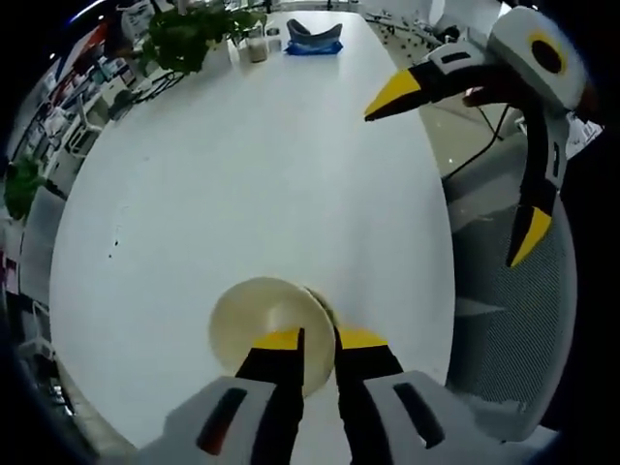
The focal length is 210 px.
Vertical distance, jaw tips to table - 4.6 in
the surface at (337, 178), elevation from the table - 0.0 in
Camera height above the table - 9.9 in
